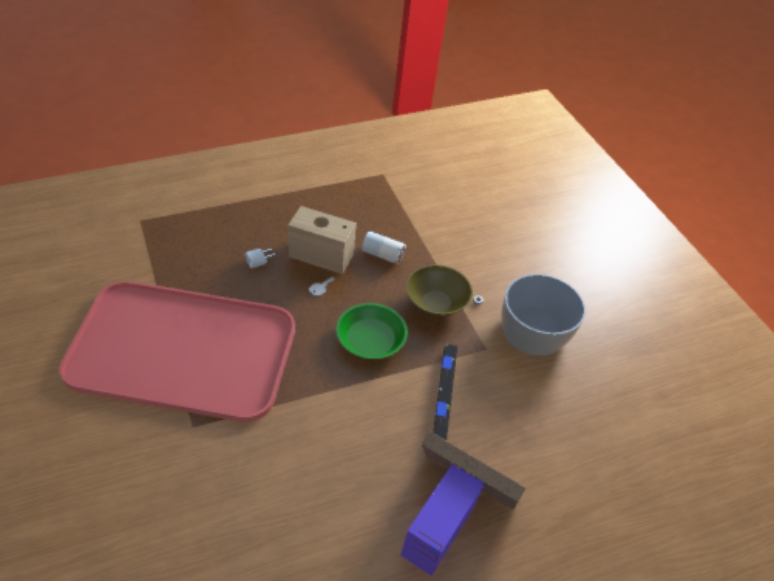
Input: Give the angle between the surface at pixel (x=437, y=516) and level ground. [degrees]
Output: 0
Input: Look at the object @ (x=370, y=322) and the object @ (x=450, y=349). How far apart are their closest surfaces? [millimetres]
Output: 56
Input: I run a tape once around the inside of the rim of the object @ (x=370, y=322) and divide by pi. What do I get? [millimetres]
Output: 94
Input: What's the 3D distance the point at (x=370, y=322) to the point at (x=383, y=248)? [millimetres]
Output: 135
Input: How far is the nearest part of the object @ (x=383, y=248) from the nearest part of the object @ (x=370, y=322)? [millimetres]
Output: 98
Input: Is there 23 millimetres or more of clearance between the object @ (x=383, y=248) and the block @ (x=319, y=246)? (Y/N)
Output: N.
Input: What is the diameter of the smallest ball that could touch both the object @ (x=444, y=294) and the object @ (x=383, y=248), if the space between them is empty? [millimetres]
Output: 45
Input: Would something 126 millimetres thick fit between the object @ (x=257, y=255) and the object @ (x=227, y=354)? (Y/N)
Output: N.
